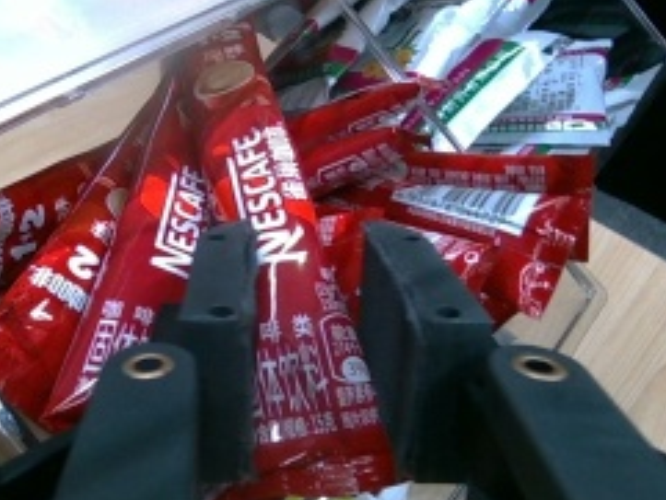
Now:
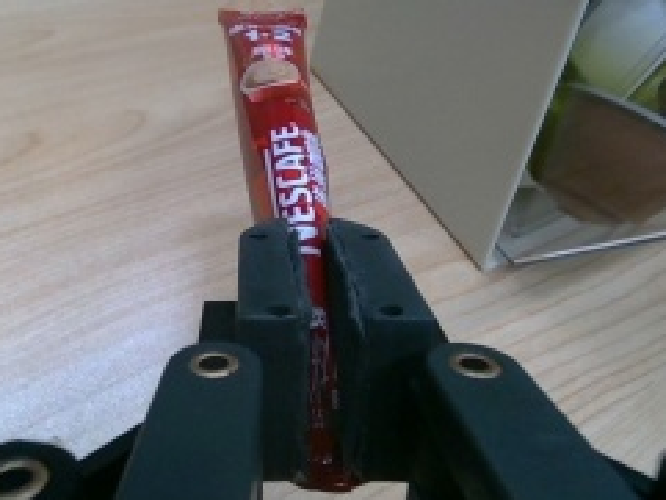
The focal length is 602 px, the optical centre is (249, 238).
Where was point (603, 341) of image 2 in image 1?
out of view
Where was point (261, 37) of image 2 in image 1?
moved
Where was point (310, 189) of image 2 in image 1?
moved
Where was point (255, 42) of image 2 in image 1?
moved
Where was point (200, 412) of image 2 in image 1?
on the gripper
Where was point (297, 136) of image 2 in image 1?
moved
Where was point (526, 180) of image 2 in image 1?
out of view
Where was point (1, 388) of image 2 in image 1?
out of view
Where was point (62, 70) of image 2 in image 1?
out of view
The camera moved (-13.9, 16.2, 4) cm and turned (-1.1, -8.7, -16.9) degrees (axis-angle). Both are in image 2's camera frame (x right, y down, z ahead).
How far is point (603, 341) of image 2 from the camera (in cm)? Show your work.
In image 1: out of view, so can't triangulate
Depth by eye ~ 21.0 cm
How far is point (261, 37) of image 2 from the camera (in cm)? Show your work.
In image 1: it moved, so can't triangulate
Depth by eye ~ 16.0 cm
